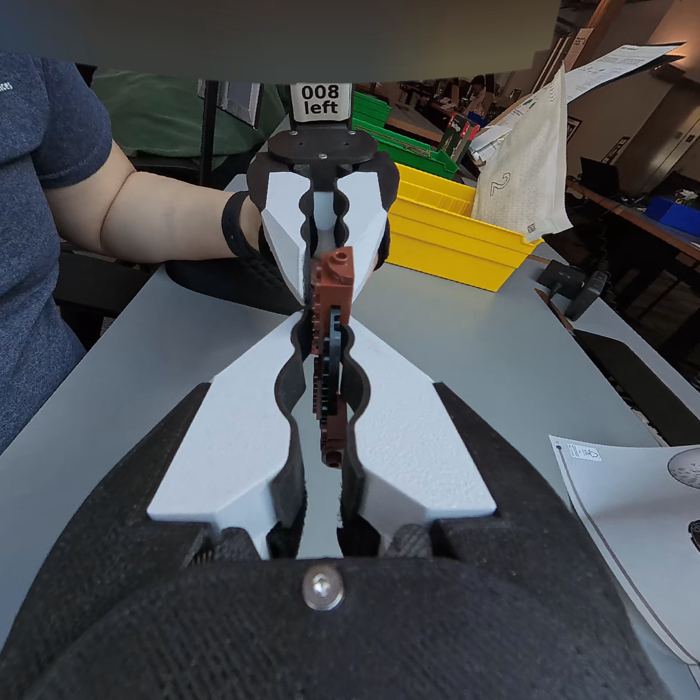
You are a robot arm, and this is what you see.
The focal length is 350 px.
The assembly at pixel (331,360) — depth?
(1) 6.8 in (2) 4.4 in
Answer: (2)
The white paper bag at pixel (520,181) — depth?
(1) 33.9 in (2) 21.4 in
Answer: (2)
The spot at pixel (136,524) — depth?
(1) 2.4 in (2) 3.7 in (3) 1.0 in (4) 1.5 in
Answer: (1)
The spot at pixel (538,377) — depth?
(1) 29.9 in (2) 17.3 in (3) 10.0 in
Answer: (2)
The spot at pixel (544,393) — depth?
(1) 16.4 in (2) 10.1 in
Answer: (1)
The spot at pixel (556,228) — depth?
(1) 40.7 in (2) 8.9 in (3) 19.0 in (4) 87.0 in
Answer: (3)
